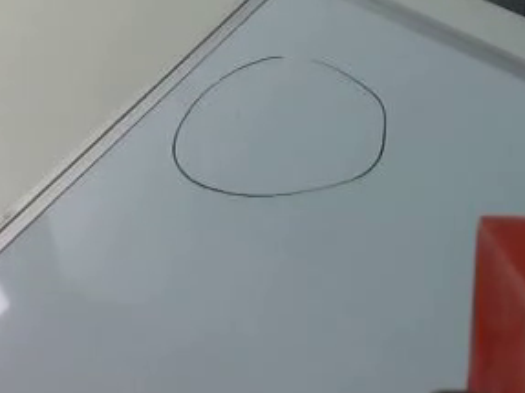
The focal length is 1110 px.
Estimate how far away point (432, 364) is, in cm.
60.0
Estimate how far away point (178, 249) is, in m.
0.646
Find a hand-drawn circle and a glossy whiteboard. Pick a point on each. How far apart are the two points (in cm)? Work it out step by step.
Hand-drawn circle: at (289, 125), depth ≈ 71.2 cm
Glossy whiteboard: at (194, 362), depth ≈ 59.6 cm
Offset across the image ≈ 14.2 cm
Depth offset = 71.2 - 59.6 = 11.6 cm
Distance = √(offset across the image² + depth offset²) = √(14.2² + 11.6²) = 18.3 cm
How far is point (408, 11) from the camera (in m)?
0.787
